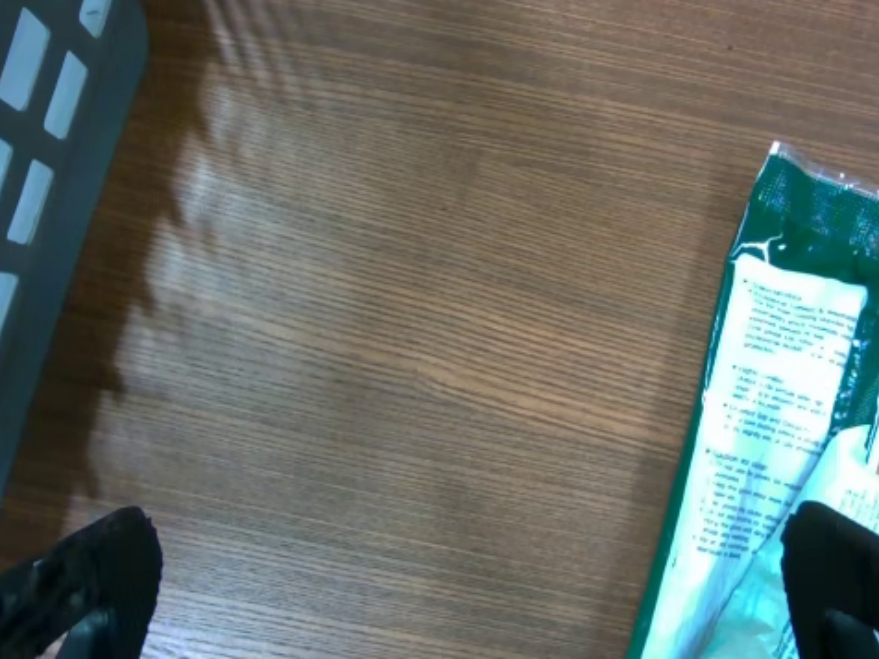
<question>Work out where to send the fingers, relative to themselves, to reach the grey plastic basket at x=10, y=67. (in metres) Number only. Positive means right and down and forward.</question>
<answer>-0.128, -0.065, 0.109</answer>
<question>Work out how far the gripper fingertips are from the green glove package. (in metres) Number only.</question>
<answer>0.207</answer>
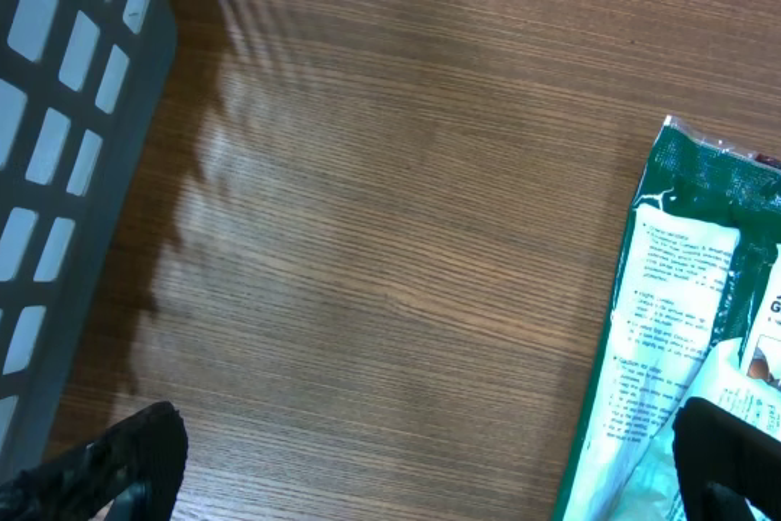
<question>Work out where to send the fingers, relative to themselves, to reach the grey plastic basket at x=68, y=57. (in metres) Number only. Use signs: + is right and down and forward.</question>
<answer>-0.128, -0.065, 0.109</answer>
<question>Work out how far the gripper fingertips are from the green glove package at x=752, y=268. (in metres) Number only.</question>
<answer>0.213</answer>
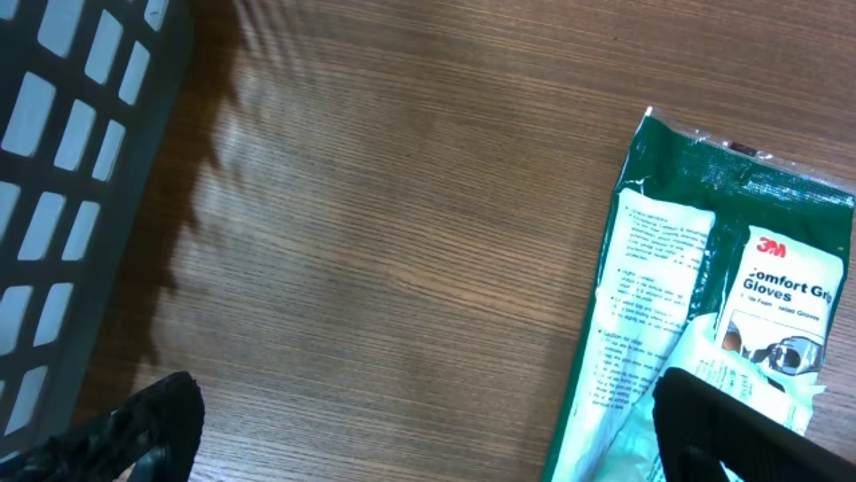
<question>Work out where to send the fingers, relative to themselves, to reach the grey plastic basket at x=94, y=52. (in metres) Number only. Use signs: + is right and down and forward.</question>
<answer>-0.127, -0.065, 0.108</answer>
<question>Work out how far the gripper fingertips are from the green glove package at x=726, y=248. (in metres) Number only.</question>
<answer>0.215</answer>
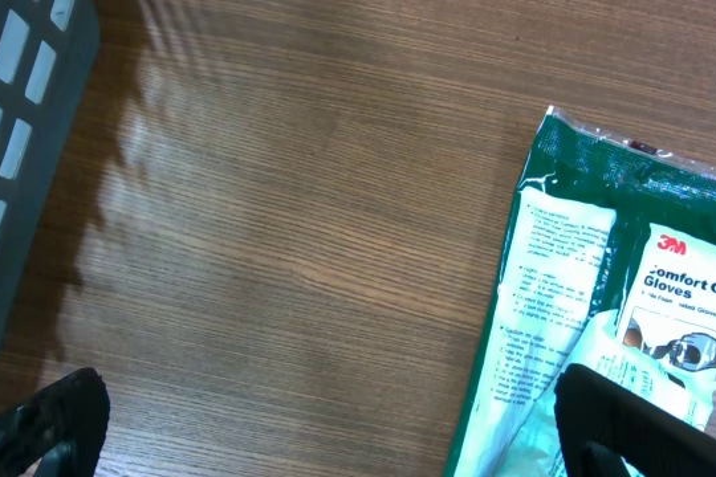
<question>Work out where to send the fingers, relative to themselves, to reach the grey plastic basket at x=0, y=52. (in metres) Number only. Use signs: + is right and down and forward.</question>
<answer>-0.128, -0.065, 0.109</answer>
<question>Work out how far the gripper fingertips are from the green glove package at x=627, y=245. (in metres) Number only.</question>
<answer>0.213</answer>
